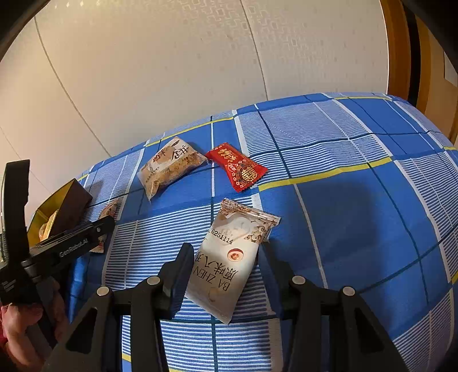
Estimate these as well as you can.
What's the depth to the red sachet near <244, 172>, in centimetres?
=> 16.5 cm
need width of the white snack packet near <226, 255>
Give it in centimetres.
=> 4.0 cm
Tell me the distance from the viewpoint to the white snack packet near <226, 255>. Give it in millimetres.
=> 117 mm
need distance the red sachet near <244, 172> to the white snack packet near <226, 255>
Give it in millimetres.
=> 82 mm
